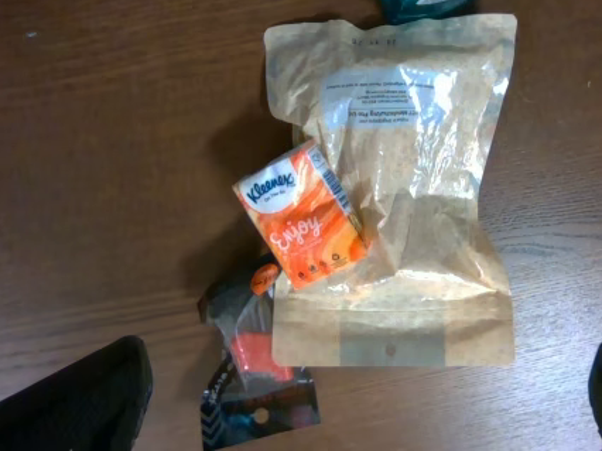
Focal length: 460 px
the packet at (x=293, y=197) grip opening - 2.1 inches
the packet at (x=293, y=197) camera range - 10.3 inches
